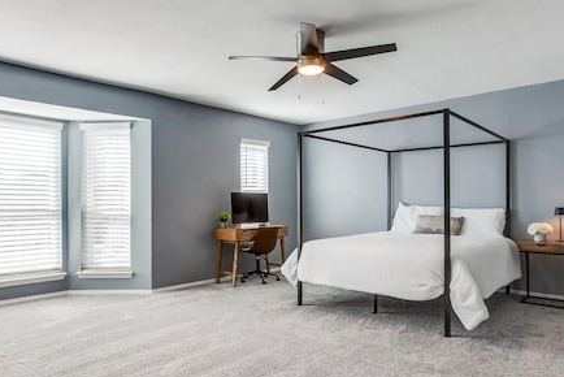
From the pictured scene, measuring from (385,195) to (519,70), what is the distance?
236cm

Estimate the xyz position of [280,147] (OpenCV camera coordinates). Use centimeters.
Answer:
(-4, -68, 694)

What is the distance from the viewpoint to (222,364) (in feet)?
9.13

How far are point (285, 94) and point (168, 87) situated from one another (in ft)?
4.66

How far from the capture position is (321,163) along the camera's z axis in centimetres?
698

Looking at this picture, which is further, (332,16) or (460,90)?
(460,90)

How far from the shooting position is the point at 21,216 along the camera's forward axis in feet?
15.1

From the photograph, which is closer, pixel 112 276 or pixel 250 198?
pixel 112 276

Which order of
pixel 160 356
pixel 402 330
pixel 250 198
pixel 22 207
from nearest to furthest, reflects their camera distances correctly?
pixel 160 356 < pixel 402 330 < pixel 22 207 < pixel 250 198

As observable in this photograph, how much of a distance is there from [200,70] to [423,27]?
2.15 m

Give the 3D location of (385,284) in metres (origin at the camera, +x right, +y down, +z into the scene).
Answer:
(0.91, 0.85, 3.67)

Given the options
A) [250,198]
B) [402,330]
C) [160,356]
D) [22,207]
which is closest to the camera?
[160,356]

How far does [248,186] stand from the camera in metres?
6.43

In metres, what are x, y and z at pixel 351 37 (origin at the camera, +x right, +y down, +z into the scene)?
(0.56, -1.23, 3.45)

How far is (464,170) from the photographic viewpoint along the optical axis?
18.0 feet

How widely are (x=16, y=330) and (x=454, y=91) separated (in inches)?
212

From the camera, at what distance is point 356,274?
388 cm

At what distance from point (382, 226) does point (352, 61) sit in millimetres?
2885

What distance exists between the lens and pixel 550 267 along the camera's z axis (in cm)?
480

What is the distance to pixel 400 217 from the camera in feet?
18.4

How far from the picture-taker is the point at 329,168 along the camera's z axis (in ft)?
22.6

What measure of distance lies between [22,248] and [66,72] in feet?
6.81

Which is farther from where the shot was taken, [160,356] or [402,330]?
[402,330]
